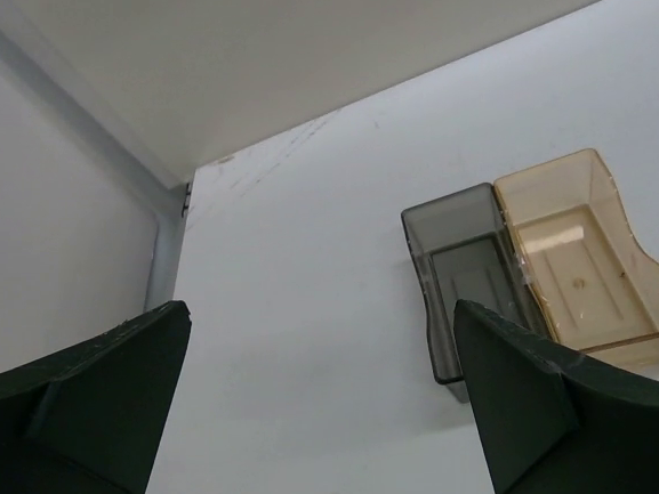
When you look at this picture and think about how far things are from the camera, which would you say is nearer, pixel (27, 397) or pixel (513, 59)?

Pixel (27, 397).

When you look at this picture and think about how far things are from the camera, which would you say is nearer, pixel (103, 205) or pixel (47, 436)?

Pixel (47, 436).

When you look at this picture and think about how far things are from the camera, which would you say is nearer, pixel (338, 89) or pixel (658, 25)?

Pixel (658, 25).

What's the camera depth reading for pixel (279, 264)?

51.3 cm.

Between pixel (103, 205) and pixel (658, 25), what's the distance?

72.9 cm.

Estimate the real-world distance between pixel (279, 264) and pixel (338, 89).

26.2 cm.

